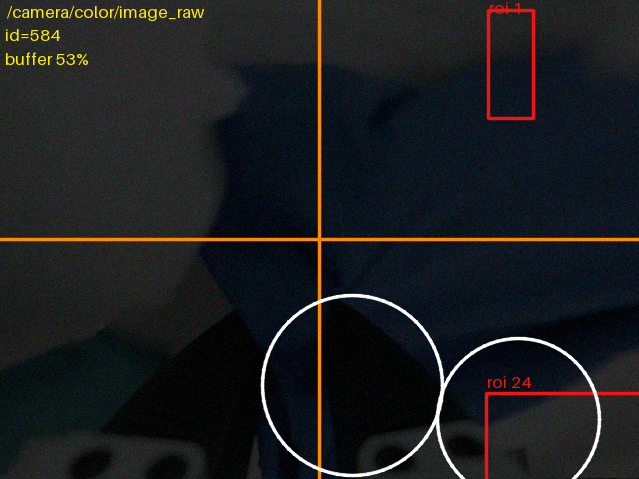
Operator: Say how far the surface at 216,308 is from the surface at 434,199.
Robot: 9 cm.
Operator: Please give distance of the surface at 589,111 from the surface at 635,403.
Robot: 20 cm.
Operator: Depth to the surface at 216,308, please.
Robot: 16 cm.
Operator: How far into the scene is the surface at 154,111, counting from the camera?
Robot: 11 cm.
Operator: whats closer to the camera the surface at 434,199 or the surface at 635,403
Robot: The surface at 434,199.
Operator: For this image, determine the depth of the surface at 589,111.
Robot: 11 cm.
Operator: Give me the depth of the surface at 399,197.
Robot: 11 cm.
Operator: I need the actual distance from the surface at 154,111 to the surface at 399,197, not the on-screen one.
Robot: 6 cm.
